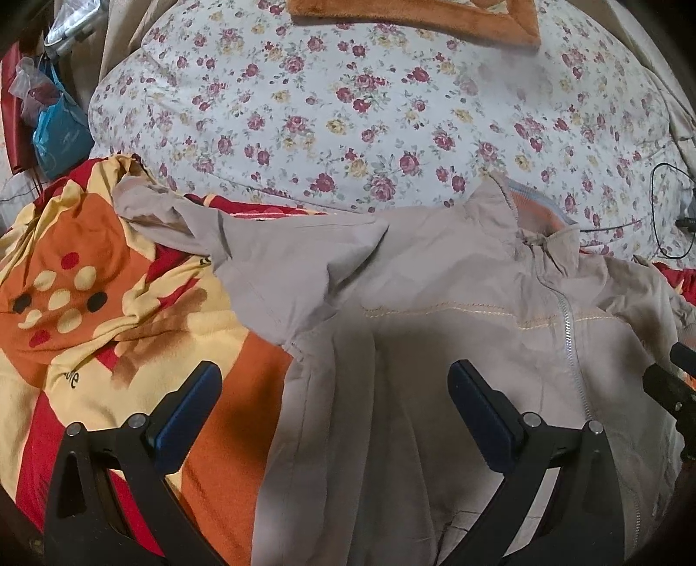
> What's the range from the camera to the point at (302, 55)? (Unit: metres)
Roughly 0.285 metres
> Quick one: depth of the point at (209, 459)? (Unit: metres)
Roughly 0.123 metres
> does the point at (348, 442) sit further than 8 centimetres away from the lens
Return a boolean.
True
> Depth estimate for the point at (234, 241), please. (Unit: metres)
Roughly 0.234 metres
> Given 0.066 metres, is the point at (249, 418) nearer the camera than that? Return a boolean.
False
